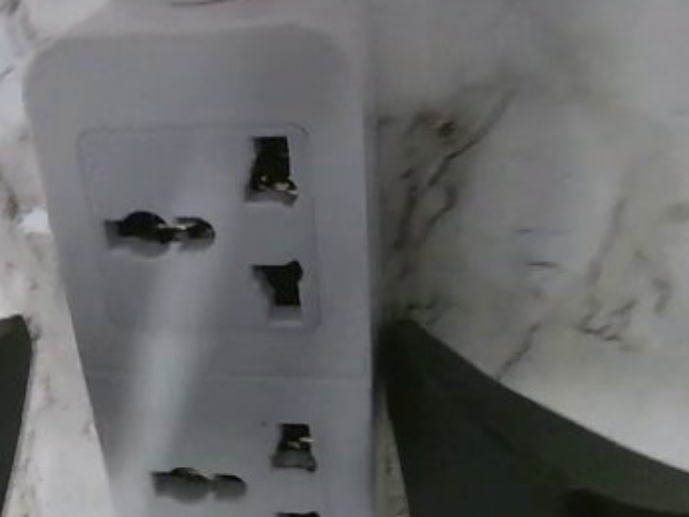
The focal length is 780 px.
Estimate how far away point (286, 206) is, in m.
0.107
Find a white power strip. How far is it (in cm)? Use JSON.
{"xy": [202, 131], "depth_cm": 10.4}
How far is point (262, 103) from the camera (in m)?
0.101
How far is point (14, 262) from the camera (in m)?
0.163
